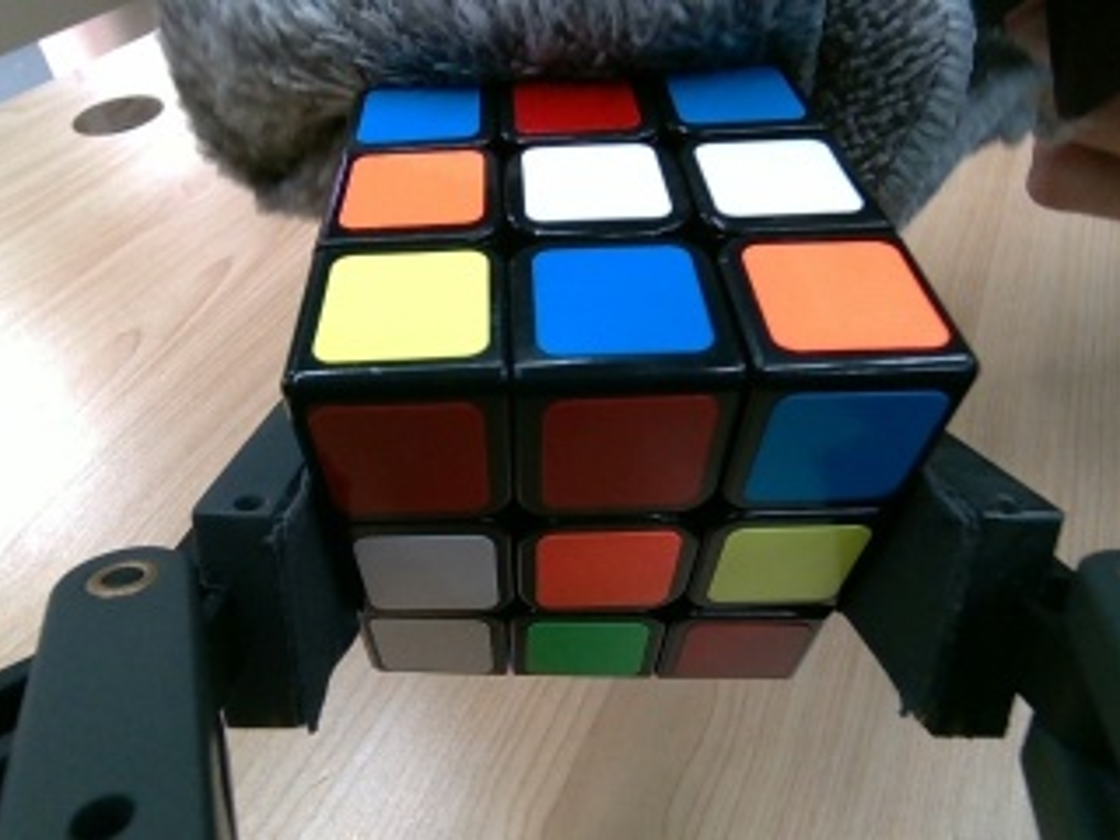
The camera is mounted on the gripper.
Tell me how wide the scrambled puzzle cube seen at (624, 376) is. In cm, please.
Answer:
5.9 cm
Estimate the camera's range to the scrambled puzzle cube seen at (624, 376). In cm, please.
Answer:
6.7 cm
